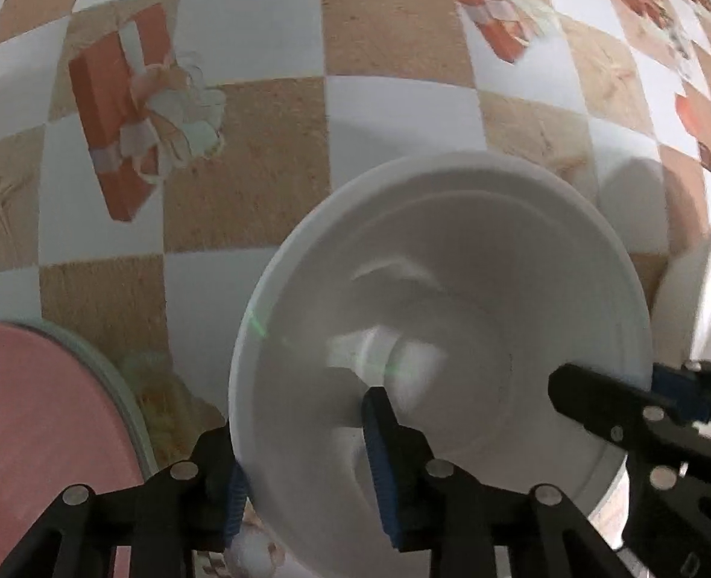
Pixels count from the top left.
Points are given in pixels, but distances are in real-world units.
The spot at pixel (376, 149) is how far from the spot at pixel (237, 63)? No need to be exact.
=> about 5cm
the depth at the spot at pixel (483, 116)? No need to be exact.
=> about 11cm
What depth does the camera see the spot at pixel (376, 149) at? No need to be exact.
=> about 10cm
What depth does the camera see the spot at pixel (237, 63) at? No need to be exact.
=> about 10cm
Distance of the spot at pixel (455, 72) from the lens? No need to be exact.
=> about 11cm
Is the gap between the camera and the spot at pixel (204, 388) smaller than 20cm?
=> yes
